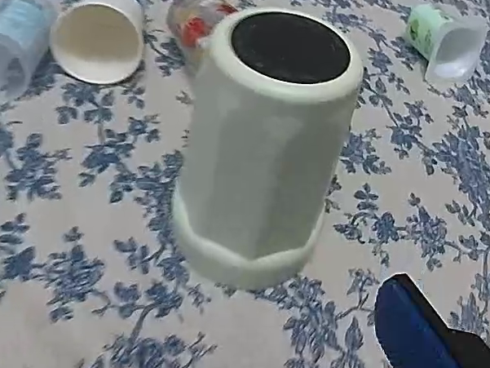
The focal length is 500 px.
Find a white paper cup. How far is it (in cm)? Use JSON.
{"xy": [96, 37], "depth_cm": 37.4}
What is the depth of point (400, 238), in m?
0.303
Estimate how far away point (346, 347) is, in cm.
25.1
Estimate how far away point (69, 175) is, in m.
0.328
